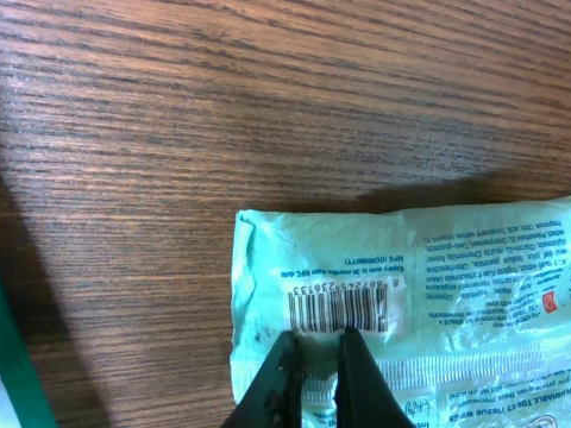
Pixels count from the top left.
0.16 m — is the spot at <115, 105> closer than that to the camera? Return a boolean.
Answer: true
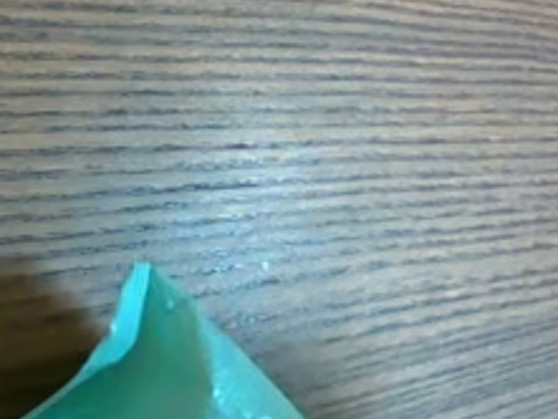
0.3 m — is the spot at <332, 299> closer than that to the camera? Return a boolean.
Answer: true
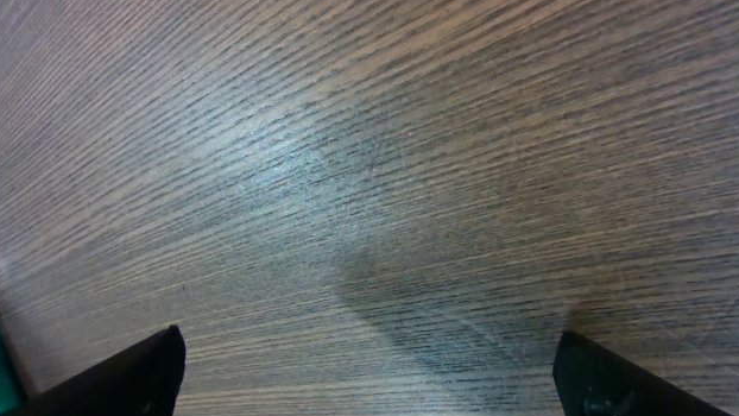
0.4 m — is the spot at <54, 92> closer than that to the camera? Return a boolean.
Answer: true
